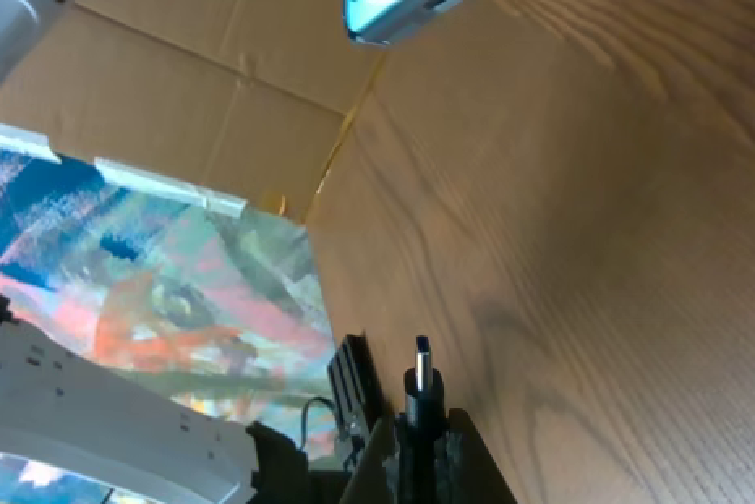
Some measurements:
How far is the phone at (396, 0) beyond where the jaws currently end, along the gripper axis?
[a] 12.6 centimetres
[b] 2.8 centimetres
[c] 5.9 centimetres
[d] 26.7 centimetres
b
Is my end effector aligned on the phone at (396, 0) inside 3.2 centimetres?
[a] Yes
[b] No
b
